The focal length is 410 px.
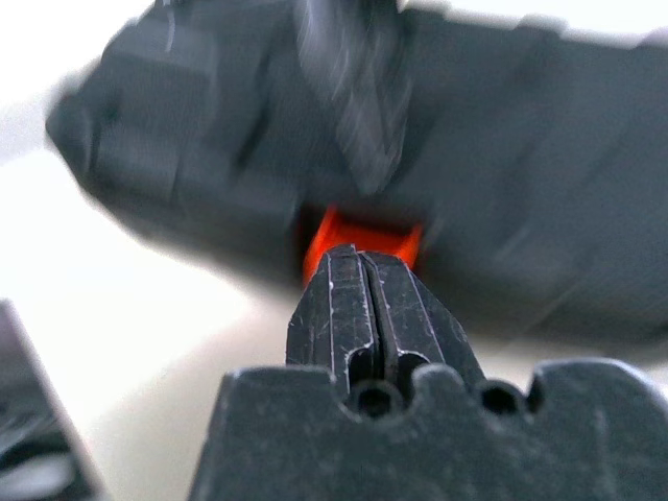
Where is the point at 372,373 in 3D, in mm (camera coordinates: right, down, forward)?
(6, 19, 63)

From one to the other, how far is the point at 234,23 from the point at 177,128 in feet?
0.182

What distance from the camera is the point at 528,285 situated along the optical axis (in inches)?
4.49

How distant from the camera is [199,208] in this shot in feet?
0.435

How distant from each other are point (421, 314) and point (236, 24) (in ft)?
0.494

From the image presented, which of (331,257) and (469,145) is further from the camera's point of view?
(469,145)

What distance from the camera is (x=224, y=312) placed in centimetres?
17.7

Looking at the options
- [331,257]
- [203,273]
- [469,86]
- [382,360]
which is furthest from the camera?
[203,273]

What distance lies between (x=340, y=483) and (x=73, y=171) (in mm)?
158

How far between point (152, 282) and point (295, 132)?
0.326ft

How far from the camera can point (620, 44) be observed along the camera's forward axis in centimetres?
14.5

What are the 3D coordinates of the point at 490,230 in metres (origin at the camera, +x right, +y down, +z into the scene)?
(0.045, -0.005, 0.116)

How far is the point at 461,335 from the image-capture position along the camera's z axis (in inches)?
2.61

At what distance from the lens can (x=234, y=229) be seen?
0.442ft

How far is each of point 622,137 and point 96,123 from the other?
0.178 metres

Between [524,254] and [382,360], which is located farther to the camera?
[524,254]

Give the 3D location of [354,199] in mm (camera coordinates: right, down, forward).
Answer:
(7, -14, 117)

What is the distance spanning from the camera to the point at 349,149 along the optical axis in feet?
0.387

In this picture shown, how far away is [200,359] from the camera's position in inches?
6.55

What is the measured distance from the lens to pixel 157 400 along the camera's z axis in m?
0.158

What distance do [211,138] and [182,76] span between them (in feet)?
0.106

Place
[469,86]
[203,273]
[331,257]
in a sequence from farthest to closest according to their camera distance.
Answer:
1. [203,273]
2. [469,86]
3. [331,257]
